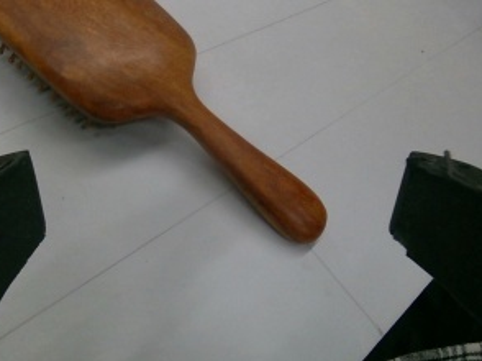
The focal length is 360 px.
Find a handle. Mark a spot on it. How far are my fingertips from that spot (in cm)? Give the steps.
Where the fingertips would meet: at (207, 181), depth ≈ 10.8 cm
Handle: at (289, 205), depth ≈ 18.4 cm
Ahead = object depth - fingertip depth = 18.4 - 10.8 = 7.6 cm
Right of the fingertips ≈ 4.6 cm
Down from the fingertips ≈ 0.9 cm
Total distance = √(ahead² + right² + down²) = √(7.6² + 4.6² + 0.9²) = 8.9 cm
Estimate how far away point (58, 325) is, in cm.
15.3
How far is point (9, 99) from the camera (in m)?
0.198
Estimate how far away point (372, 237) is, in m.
0.207
